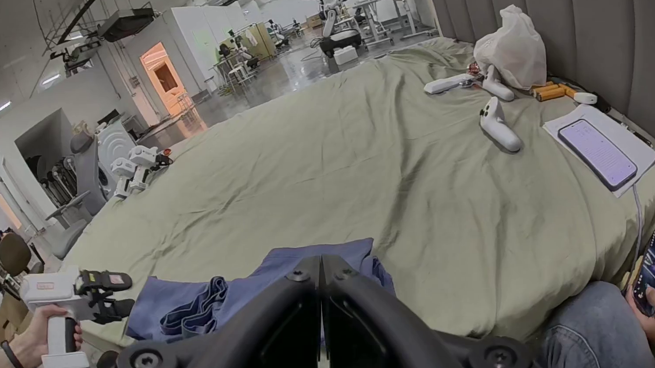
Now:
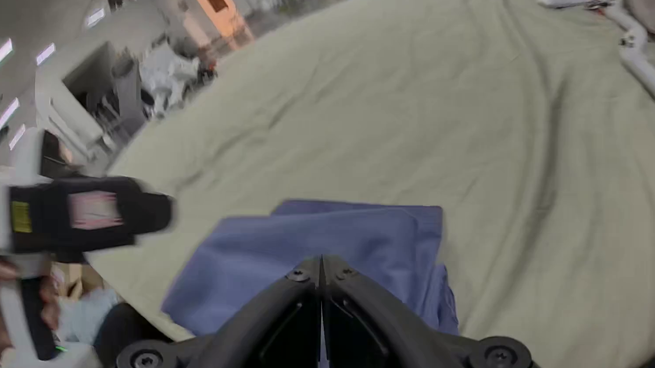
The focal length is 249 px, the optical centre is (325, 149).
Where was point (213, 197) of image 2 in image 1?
[186, 261]
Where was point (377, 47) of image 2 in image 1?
[299, 145]
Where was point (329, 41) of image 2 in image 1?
[265, 139]
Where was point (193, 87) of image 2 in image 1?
[151, 172]
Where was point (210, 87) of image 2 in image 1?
[167, 173]
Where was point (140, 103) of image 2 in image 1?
[98, 182]
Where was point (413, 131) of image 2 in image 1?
[316, 208]
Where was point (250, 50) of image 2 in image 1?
[201, 140]
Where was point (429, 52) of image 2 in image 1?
[334, 149]
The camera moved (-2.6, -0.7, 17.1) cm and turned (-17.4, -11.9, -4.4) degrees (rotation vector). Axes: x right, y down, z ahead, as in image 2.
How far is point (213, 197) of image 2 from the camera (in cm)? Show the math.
In image 1: (186, 261)
Lens distortion: too large to triangulate
Depth ≈ 34.8 cm
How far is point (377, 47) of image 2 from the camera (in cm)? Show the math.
In image 1: (299, 145)
Lens distortion: too large to triangulate
Depth ≈ 45.6 cm
